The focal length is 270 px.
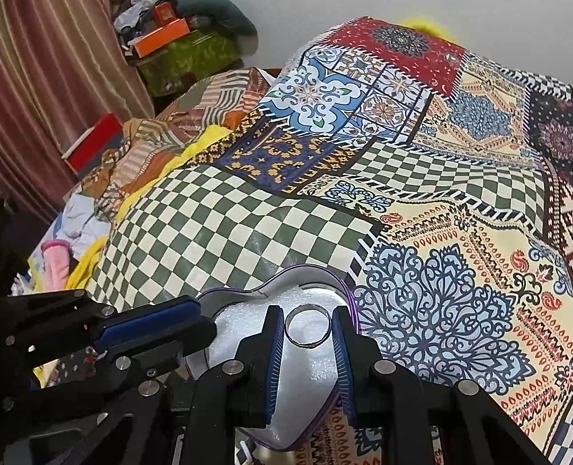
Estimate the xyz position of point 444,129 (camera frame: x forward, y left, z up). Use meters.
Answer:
(0.318, -0.215, 0.146)

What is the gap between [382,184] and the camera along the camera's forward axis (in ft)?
0.767

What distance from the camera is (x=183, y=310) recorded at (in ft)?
0.404

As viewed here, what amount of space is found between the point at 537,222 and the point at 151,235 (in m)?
0.329

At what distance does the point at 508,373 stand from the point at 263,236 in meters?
0.182

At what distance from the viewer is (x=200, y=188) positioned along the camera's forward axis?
0.232 m

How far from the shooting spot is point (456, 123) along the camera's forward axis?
1.060ft

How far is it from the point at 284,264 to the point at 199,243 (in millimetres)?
71

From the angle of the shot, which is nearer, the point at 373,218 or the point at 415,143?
the point at 373,218

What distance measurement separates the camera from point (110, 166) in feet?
2.294

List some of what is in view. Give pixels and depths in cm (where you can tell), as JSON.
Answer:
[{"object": "silver ring", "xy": [308, 325]}, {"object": "heart-shaped box", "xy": [303, 383], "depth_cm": 12.7}]

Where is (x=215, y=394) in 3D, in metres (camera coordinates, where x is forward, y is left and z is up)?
(0.065, 0.020, -0.044)

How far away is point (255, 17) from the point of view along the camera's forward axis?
3.781 feet

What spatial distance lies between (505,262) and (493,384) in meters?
0.090

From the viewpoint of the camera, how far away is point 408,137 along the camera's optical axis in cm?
30.7

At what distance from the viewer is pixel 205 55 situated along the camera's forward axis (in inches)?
47.05

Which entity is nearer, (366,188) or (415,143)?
(366,188)

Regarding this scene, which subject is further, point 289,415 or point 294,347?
point 294,347
